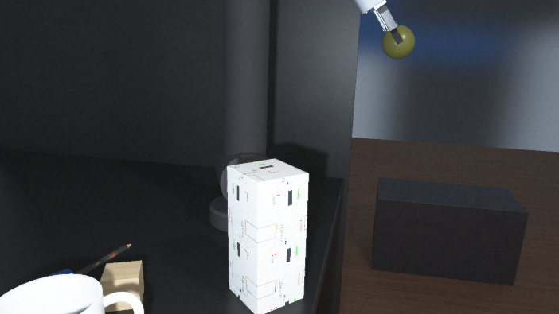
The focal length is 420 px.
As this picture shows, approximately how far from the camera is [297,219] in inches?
20.31

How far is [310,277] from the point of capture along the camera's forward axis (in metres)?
0.607

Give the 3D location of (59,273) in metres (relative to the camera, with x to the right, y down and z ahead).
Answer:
(-0.293, 0.155, 0.575)

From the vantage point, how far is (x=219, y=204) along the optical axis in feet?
2.549

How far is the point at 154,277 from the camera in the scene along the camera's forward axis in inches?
23.81

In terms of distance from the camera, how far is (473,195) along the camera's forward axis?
6.744 ft

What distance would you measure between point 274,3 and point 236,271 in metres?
0.667

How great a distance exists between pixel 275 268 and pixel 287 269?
0.81 inches

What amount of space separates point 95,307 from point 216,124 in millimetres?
735

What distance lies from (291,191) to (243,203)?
0.195 feet

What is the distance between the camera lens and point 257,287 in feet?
1.662

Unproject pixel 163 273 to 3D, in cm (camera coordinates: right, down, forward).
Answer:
(-16.6, 16.9, 61.3)

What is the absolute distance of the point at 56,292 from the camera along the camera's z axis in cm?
44.2

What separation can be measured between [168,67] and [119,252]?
0.562 meters

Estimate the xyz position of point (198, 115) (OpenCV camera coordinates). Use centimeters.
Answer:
(-20.6, -10.6, 109.8)

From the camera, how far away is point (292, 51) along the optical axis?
3.289 ft

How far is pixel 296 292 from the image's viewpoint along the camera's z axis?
1.791ft
